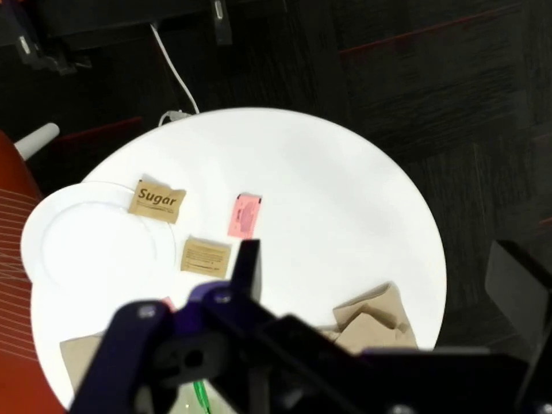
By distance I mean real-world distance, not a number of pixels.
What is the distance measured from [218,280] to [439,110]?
41.51 inches

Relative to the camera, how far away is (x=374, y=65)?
50.29 inches

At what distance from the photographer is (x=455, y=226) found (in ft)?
4.863

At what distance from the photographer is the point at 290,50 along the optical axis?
4.025ft

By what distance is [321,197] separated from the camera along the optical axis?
23.63 inches

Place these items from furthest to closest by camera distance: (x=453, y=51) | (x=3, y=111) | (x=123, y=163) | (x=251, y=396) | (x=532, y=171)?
(x=532, y=171), (x=453, y=51), (x=3, y=111), (x=123, y=163), (x=251, y=396)

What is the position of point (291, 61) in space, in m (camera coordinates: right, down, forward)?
(0.047, -0.427, 1.235)

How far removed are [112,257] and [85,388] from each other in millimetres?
519

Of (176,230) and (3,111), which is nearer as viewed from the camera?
(176,230)

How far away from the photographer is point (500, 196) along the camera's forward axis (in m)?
1.476

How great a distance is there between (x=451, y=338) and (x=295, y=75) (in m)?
1.154

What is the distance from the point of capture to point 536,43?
1340 millimetres

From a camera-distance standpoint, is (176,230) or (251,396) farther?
(176,230)

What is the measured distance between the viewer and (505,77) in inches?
53.43

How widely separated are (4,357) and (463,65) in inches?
56.53

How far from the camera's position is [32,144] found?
1055 millimetres

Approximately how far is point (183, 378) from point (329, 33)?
4.129 feet

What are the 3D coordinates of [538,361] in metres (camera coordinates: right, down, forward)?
(0.051, 0.030, 0.080)

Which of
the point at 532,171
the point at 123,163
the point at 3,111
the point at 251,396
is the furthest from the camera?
the point at 532,171

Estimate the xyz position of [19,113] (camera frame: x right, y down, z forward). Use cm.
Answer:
(-69.4, -25.3, 117.8)

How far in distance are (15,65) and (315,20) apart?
2.667 feet

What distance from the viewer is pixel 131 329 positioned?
0.102 meters

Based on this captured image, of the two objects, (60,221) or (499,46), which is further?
(499,46)
